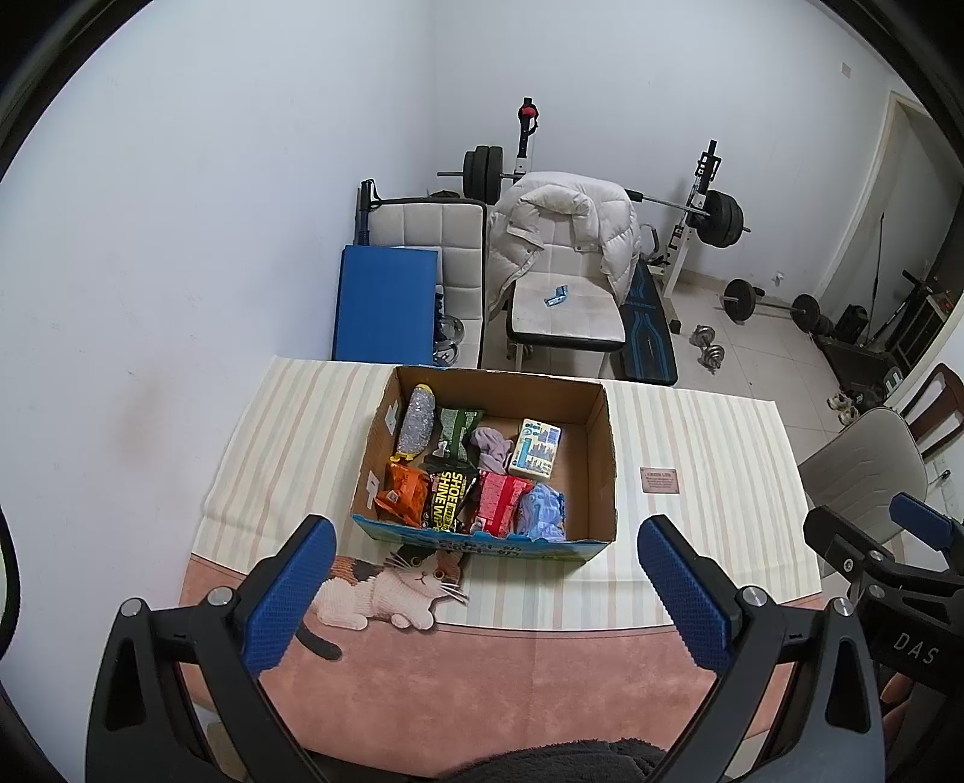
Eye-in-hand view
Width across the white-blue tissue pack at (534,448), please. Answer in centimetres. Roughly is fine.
6 cm
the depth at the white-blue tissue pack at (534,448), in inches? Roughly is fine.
22 in
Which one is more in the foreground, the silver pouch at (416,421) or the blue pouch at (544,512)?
the blue pouch
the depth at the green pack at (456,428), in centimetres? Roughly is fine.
56 cm
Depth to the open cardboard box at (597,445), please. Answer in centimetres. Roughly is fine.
55 cm
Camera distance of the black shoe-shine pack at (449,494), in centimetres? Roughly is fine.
52 cm
